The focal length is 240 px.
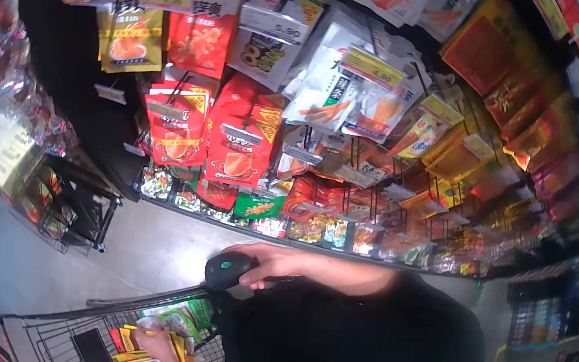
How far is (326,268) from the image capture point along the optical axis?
1.352 ft

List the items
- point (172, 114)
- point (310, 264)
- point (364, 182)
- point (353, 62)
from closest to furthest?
point (353, 62) → point (310, 264) → point (172, 114) → point (364, 182)

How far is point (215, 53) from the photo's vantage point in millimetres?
484

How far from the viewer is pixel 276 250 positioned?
1.358ft

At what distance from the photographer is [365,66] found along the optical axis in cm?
32.1

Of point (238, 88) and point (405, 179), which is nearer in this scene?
point (238, 88)

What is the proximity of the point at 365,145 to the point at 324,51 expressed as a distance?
386 millimetres

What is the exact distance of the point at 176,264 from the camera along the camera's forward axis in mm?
1211

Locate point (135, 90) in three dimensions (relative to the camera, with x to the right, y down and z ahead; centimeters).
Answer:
(-58.5, -35.0, 74.9)

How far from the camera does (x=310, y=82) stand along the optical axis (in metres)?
0.46

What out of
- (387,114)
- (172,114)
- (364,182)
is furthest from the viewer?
(364,182)

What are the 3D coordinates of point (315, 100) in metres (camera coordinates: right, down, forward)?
(0.055, -0.163, 0.478)

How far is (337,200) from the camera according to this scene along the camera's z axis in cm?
107.0

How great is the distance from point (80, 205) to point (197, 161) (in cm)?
100.1

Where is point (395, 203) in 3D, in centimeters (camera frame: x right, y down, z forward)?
(56.2, 11.8, 119.1)

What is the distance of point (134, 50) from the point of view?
41.5 centimetres

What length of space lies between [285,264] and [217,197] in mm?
665

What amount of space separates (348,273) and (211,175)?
20.02 inches

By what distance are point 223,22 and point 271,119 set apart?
0.29m

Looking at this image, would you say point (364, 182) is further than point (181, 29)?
Yes

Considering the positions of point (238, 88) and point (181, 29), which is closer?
point (181, 29)

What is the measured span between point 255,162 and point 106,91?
46.2 centimetres

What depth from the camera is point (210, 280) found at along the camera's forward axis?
0.39 meters
